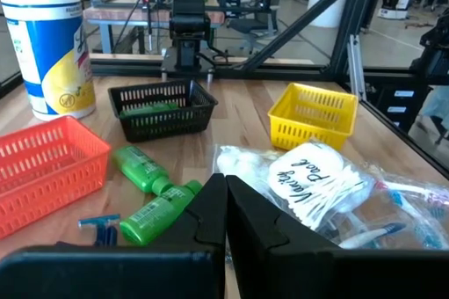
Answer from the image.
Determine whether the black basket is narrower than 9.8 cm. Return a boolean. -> False
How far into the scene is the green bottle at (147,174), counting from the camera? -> 34.1 cm
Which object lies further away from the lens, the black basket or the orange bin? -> The black basket
